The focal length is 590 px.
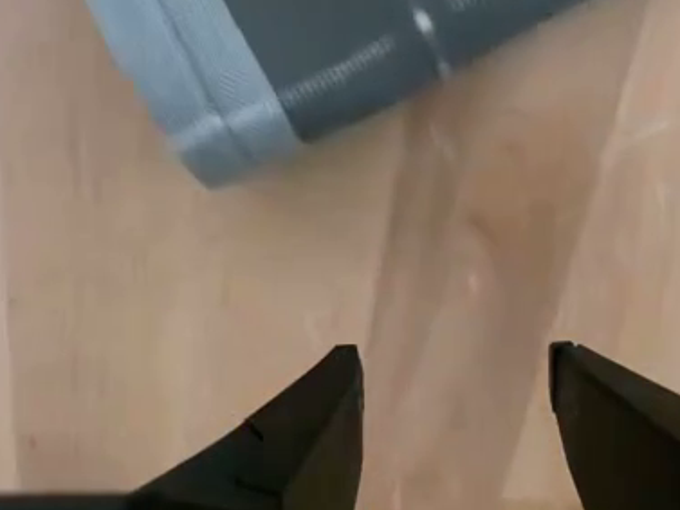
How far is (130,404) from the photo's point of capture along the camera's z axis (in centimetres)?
14.8

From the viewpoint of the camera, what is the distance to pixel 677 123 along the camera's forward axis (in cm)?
11.9

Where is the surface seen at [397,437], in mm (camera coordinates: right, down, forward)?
(15, 47, 147)

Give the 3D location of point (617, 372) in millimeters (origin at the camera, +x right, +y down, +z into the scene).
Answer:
(45, 19, 88)

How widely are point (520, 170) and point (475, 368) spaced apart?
0.049m

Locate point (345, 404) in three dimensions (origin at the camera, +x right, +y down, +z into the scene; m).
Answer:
(0.001, 0.022, 0.086)

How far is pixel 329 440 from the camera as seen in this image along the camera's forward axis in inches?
3.03

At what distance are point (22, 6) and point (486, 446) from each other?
141 millimetres

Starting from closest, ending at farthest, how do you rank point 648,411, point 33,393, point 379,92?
1. point 648,411
2. point 379,92
3. point 33,393

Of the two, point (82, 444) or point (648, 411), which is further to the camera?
point (82, 444)

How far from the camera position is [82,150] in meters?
0.130

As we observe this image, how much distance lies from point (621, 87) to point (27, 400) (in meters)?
0.155

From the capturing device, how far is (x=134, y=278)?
0.451 feet

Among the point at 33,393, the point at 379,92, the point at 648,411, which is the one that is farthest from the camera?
the point at 33,393

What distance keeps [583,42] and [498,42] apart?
0.021 metres

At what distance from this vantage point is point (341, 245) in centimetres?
13.3

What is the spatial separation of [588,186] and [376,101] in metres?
0.052

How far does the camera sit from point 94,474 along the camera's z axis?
0.155 m

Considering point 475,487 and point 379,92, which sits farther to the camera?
point 475,487

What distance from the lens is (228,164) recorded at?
0.113 meters

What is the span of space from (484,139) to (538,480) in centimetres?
9.1

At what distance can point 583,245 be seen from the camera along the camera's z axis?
129 millimetres
